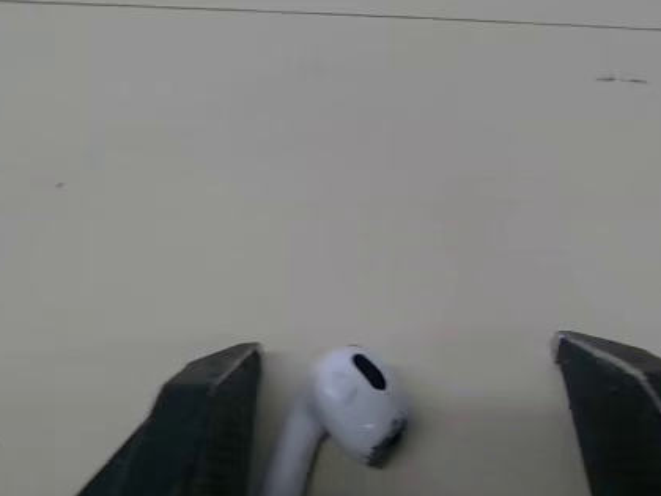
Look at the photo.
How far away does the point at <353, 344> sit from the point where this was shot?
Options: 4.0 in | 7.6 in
4.0 in
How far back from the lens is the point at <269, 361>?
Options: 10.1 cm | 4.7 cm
10.1 cm
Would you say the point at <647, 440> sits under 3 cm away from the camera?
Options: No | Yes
No
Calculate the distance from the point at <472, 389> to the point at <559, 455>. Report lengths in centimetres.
1.6 cm
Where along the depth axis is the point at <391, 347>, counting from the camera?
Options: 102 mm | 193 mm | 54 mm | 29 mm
102 mm
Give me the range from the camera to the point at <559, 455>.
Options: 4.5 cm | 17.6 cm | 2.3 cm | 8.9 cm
8.9 cm
